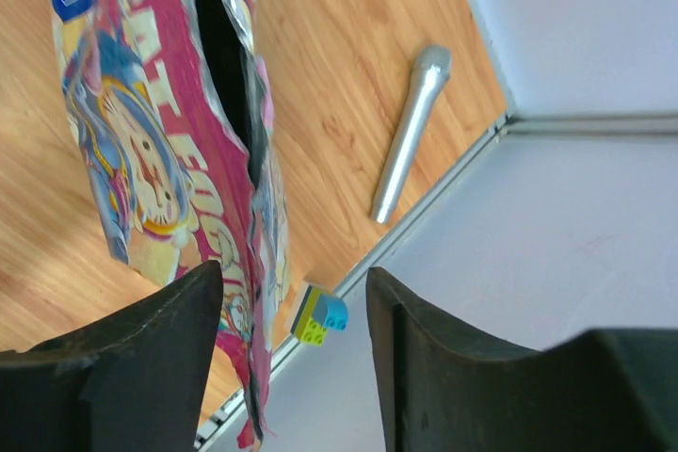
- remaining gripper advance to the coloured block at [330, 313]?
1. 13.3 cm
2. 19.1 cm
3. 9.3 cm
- 1
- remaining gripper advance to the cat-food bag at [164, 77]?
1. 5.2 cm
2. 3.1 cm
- 1
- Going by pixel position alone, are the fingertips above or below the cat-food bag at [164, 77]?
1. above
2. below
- 2
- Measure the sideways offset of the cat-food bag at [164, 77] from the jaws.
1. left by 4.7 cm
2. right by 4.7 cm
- 1
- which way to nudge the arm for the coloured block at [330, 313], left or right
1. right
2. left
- 1
